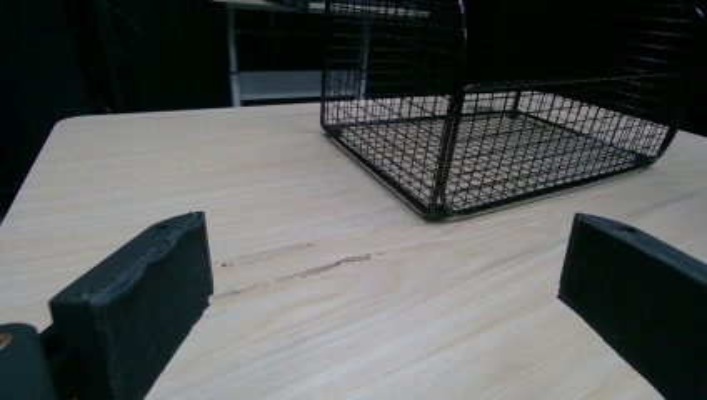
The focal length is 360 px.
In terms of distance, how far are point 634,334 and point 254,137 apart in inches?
14.84

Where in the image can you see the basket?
[501,142]

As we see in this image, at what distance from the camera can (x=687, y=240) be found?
10.63 inches

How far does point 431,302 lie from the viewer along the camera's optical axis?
0.648ft

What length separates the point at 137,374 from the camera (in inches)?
2.37

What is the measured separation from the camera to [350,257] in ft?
0.747

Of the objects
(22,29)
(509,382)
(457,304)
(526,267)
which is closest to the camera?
(509,382)

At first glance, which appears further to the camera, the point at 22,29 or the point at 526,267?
the point at 22,29

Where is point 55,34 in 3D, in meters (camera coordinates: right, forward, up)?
(-0.979, 1.180, 0.546)

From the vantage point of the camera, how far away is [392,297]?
7.83 inches

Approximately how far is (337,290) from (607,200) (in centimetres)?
26.8

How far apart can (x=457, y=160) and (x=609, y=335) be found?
29.3 cm

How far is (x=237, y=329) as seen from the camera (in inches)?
6.84

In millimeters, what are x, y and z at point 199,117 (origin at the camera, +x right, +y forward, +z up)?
(-190, 444, 102)

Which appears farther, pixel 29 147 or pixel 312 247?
pixel 29 147

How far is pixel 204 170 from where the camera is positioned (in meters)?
0.320

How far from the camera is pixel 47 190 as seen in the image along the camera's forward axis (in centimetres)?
27.4

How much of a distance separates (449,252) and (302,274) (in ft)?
0.318
